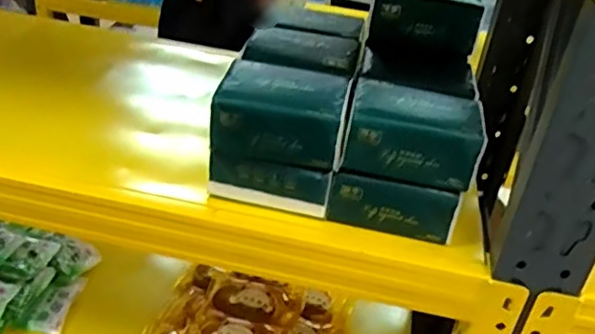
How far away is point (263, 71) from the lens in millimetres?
567

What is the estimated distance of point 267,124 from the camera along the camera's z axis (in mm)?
530

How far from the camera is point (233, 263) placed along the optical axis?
1.999 ft

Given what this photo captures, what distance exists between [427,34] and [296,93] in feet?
0.638

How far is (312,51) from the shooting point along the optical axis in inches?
24.46

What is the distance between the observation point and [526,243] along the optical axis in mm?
515

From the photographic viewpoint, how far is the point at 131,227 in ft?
1.978

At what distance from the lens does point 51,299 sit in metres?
0.915

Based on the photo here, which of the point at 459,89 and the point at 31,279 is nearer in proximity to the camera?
the point at 459,89

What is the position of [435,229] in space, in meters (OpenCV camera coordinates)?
(0.128, 0.058, 0.562)

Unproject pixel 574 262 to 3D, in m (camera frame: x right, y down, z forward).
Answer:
(0.237, 0.082, 0.518)

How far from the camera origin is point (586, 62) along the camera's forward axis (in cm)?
43.2

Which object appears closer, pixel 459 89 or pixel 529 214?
pixel 529 214

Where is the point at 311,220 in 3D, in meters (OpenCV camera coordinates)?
(0.013, 0.051, 0.580)

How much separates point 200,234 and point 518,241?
29.0 centimetres

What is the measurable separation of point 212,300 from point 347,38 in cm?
41.6

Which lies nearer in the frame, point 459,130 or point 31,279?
point 459,130

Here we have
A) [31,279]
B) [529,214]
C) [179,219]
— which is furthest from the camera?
[31,279]

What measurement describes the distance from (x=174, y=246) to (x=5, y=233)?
453mm

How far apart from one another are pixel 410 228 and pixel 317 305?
41.1 cm

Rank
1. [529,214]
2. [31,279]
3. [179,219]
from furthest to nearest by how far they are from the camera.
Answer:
[31,279]
[179,219]
[529,214]

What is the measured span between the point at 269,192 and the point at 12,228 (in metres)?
0.606

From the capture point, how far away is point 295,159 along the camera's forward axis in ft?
1.794
